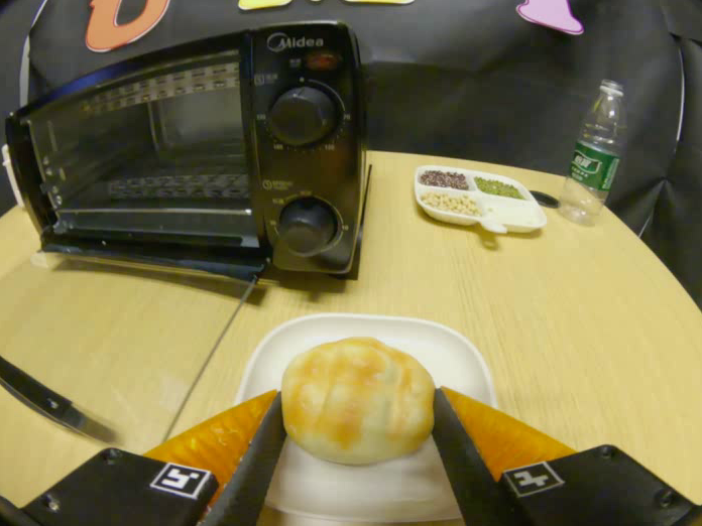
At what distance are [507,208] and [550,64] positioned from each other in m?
0.470

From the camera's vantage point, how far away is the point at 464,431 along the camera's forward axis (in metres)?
0.100

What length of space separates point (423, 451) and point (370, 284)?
16.1 centimetres

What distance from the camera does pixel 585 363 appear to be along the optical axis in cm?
18.5

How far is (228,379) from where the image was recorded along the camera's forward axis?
0.612ft

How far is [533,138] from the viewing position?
56.0cm

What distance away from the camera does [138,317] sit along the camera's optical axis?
0.730 ft

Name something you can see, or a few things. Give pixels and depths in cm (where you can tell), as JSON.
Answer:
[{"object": "white divided dish", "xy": [479, 199], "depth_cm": 36.3}, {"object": "table", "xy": [575, 334], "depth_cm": 21.0}, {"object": "electric oven", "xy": [192, 159], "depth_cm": 39.6}, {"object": "bun", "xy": [359, 400], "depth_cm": 12.1}, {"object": "clear bottle", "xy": [593, 165]}, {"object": "plain white plate", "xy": [459, 370], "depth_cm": 19.1}]

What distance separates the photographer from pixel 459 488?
7.9 centimetres

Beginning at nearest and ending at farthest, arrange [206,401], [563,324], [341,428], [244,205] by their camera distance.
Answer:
[341,428], [206,401], [563,324], [244,205]

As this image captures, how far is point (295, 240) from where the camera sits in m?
0.214

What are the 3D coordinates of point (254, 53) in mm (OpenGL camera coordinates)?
(-57, 140, -145)

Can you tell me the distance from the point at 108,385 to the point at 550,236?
46.6cm

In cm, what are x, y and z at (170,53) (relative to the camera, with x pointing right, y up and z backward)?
(-11.7, 15.6, -14.0)

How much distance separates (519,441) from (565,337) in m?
0.167

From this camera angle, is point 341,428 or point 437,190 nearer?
point 341,428

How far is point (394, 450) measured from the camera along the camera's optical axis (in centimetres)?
11.5

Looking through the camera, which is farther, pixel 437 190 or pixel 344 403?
pixel 437 190
